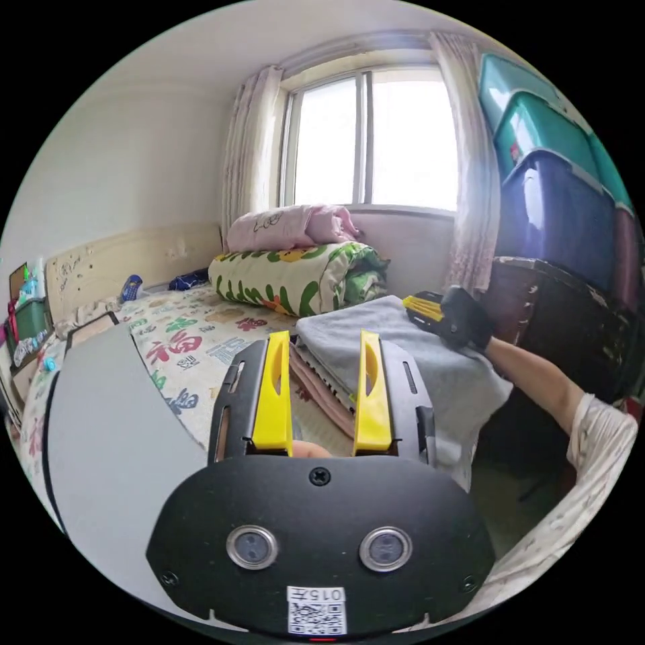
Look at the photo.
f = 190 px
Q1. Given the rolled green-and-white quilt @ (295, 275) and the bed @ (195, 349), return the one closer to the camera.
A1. the bed

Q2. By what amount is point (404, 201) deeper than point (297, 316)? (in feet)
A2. 1.3 feet

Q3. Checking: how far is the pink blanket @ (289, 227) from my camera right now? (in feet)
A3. 4.0 feet

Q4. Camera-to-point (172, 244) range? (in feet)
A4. 7.5 feet

